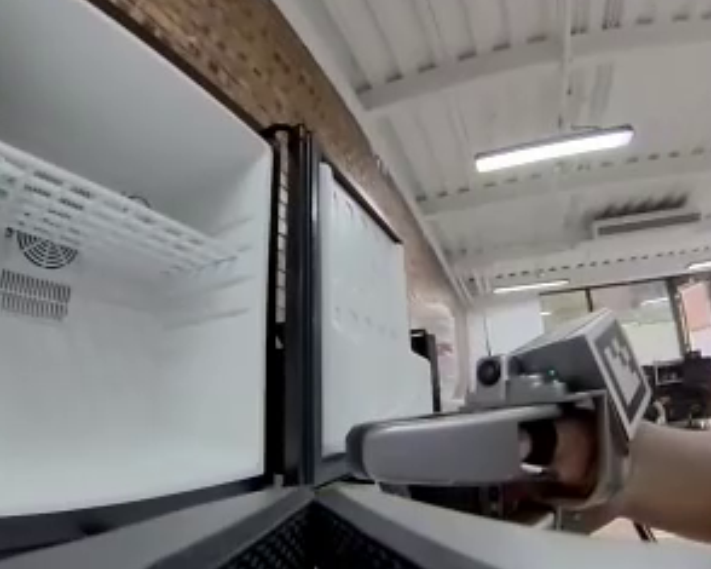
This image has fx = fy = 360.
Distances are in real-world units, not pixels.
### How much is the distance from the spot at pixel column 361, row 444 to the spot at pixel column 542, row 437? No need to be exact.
about 0.10 m

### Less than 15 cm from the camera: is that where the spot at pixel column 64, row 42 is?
nope

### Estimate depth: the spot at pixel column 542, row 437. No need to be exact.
about 0.17 m

